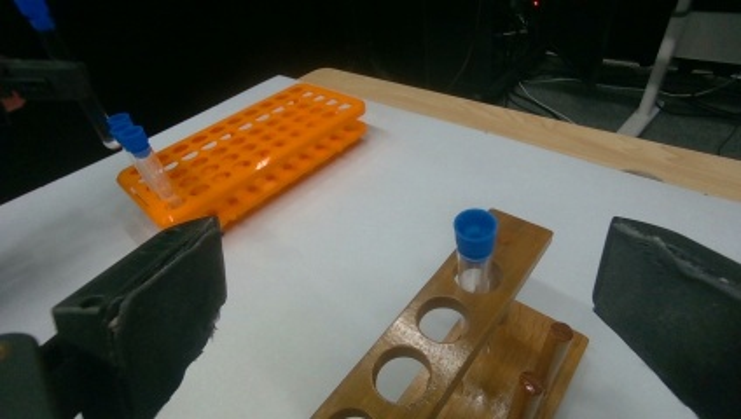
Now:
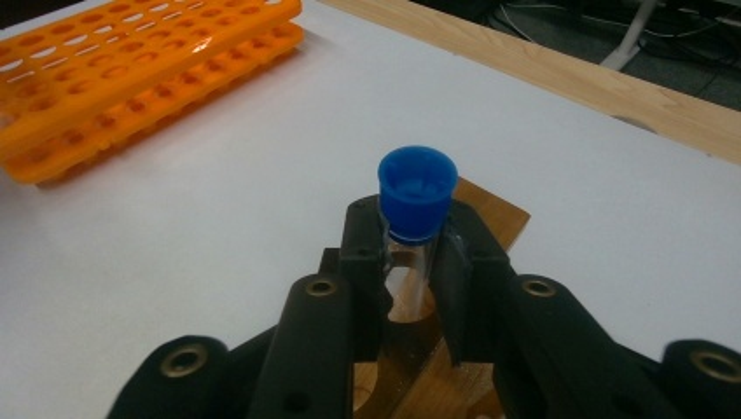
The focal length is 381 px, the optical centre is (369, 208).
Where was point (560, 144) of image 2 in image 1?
[579, 194]
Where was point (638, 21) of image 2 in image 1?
[652, 86]
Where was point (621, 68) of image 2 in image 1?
[643, 129]
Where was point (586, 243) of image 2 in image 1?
hidden
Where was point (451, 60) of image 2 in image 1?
[484, 137]
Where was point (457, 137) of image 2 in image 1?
[495, 195]
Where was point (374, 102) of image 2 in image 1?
[427, 173]
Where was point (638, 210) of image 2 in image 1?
hidden
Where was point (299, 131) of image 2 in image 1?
[372, 199]
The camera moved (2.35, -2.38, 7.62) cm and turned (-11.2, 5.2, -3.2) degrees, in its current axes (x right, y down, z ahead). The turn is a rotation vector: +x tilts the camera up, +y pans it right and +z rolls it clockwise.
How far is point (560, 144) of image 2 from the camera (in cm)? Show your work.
In image 1: (579, 194)
Lens distortion: small
Without the rotation = (579, 194) rotated by (11.2, -5.2, 3.2) degrees = (543, 131)
Disparity in x = 543 - 560 = -17 px
Pixels from centre = 543 - 369 = 174 px
Depth = (focal length · move right - pixels from centre · move ahead) / disparity = (381 · 2.35 - 174 · 7.62) / (-17) = (895.35 - 1325.88) / (-17) = -430.53 / (-17) = 25.3 cm
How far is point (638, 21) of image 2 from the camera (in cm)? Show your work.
In image 1: (652, 86)
Lens distortion: small
Without the rotation = (652, 86) rotated by (11.2, -5.2, 3.2) degrees = (630, 24)
Disparity in x = 630 - 638 = -8 px, too small to triangulate
Depth ≈ 128.9 cm
